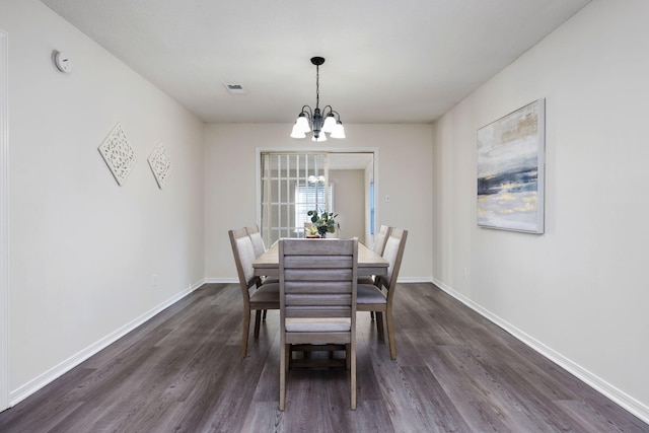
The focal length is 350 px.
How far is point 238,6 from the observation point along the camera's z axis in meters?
2.29

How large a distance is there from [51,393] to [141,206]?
71.4 inches

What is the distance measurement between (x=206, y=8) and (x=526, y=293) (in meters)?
3.22

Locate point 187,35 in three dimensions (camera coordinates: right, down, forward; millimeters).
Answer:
(-1045, -1373, 2684)

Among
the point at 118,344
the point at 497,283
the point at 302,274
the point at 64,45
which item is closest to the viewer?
the point at 302,274

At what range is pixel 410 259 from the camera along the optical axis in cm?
537

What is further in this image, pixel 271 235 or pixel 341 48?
pixel 271 235

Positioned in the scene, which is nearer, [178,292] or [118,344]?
[118,344]

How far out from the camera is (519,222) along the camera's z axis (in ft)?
9.71

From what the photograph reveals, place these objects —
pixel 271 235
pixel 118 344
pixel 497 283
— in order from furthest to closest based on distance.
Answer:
pixel 271 235 > pixel 497 283 > pixel 118 344

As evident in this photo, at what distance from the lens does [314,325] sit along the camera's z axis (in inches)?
76.4

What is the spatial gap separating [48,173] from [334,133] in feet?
6.66

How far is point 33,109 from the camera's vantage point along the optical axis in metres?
2.15

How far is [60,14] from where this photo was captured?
7.80 ft

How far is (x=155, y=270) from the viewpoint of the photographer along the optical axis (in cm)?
375

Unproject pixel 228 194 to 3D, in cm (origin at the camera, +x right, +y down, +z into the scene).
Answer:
(-145, -34, 535)

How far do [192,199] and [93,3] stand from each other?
284 cm

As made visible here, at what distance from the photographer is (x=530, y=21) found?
2473mm

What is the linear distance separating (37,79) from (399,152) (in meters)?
4.30

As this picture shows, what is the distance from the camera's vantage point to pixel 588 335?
7.35ft

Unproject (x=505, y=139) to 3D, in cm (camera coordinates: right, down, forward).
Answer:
(163, -69, 318)

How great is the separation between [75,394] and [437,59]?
361cm

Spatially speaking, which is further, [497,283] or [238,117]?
[238,117]
